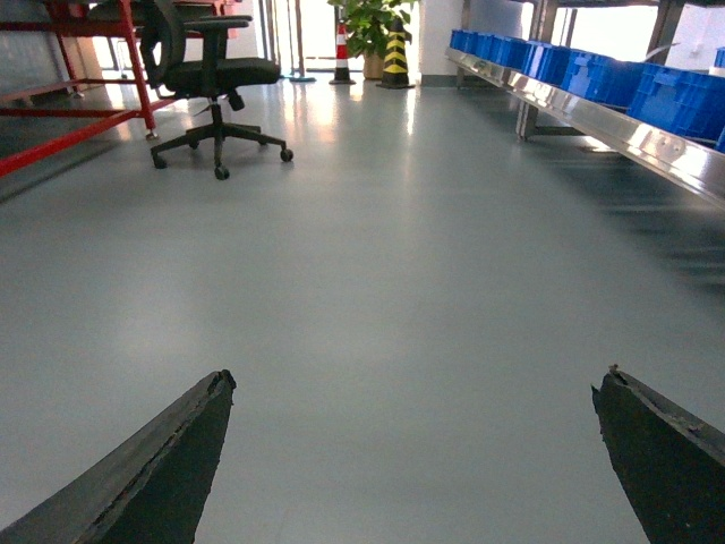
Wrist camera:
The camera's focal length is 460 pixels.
Using depth, how far is pixel (649, 154) from pixel (689, 134)? Tell me briefly.
Answer: Straight-line distance, pixel (649, 154) to pixel (689, 134): 101 millimeters.
Using depth, how far is pixel (590, 365) from pixel (619, 465)? Tell me briefly.
Answer: Straight-line distance, pixel (590, 365) to pixel (619, 465): 981 millimeters.
Using depth, how far is pixel (639, 109) from pixel (690, 164)? Tell me briefly.
Answer: Straight-line distance, pixel (639, 109) to pixel (690, 164): 383 millimeters.
